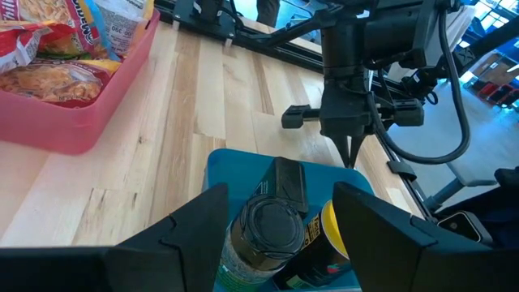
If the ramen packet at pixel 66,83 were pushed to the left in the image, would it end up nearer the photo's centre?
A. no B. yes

A

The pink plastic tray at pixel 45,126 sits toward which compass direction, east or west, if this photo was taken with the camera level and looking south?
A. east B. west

A

